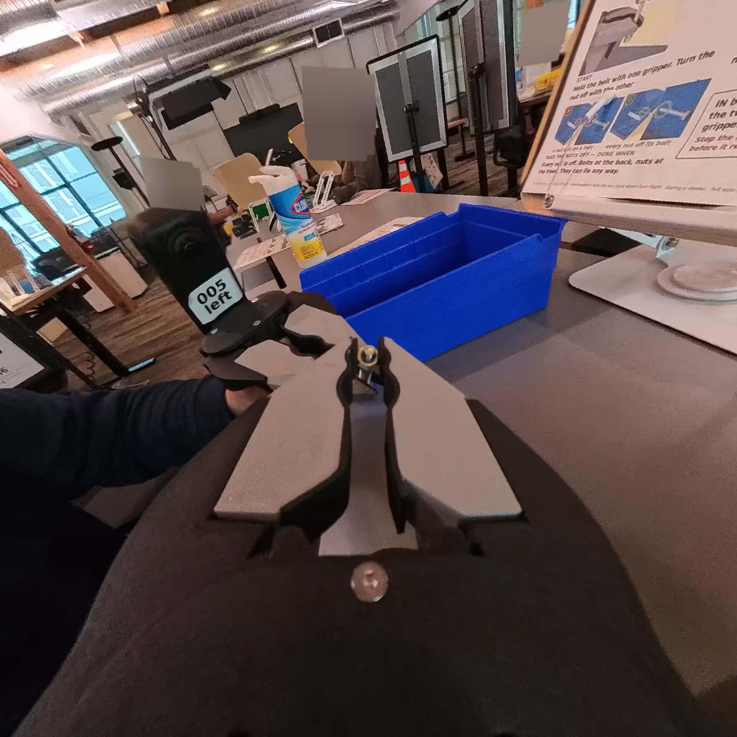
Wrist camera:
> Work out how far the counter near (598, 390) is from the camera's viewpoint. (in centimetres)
27.3 cm
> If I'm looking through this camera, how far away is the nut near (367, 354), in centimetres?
13.4 cm
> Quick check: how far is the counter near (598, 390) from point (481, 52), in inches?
42.9 in
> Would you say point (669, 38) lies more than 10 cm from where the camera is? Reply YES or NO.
YES
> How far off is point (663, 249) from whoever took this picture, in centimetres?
37.3 cm
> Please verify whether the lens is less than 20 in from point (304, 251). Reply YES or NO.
NO
